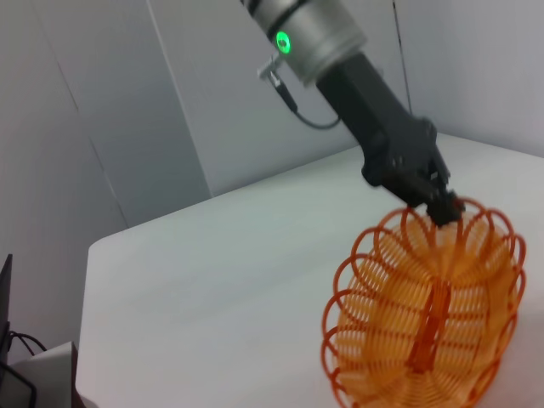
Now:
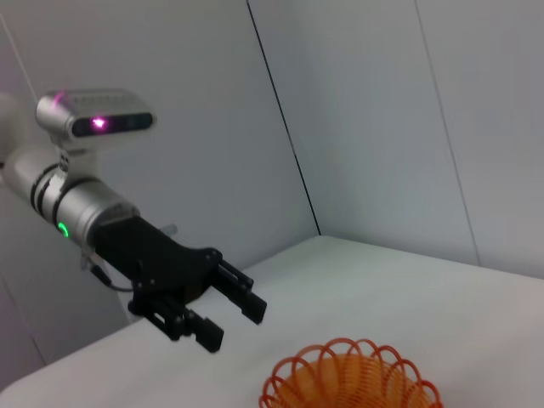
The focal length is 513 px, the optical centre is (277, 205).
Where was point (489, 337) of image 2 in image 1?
out of view
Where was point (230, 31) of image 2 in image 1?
out of view
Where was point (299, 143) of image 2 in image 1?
[403, 30]
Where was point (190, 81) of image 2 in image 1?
out of view
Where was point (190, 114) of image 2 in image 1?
out of view
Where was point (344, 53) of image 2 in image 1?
out of view
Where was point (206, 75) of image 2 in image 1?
out of view
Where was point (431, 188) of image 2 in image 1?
out of view
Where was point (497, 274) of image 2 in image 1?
out of view
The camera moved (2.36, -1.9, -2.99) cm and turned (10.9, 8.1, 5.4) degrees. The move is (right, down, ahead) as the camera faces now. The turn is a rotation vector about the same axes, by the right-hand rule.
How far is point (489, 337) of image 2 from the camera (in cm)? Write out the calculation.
Same point in image 1: out of view, so can't triangulate
Depth ≈ 50.9 cm
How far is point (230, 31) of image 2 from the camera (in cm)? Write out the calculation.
Same point in image 1: out of view, so can't triangulate
Depth ≈ 94.0 cm
